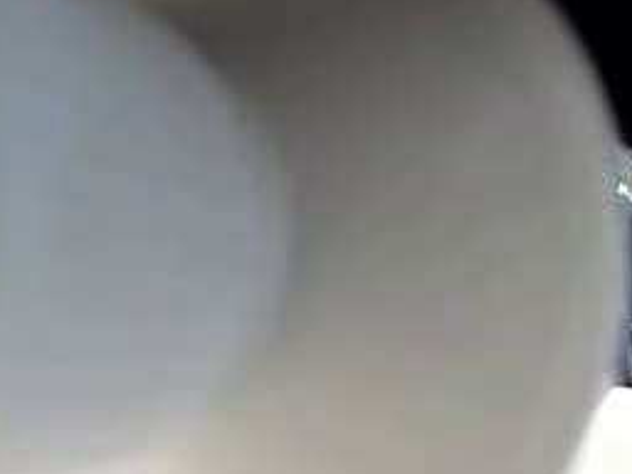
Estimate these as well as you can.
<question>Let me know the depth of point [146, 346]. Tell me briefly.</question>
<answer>Relative to the camera, point [146, 346] sits at a depth of 53 mm.</answer>
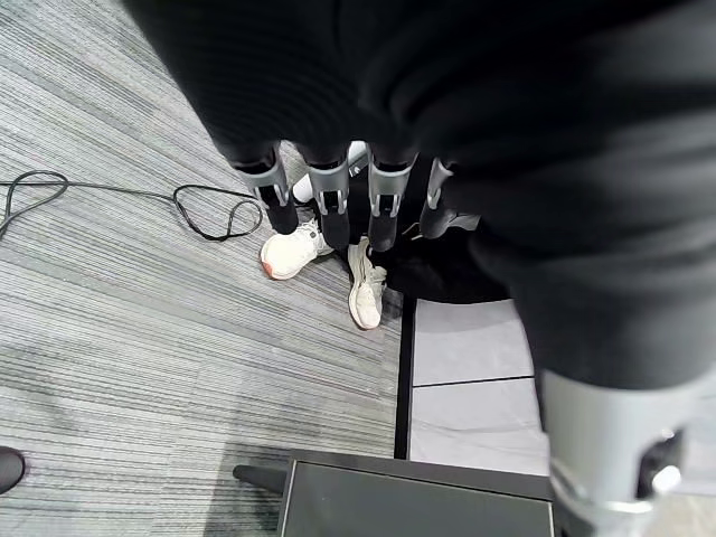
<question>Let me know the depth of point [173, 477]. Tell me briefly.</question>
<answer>Relative to the camera, point [173, 477] sits at a depth of 535 mm.</answer>
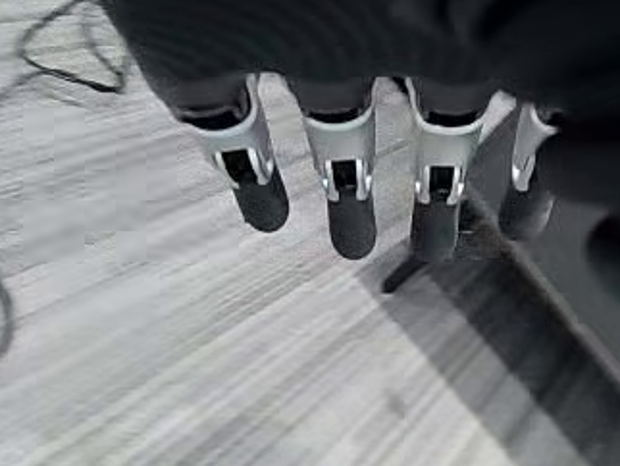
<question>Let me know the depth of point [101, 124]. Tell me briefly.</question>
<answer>Relative to the camera, point [101, 124] sits at a depth of 799 mm.</answer>
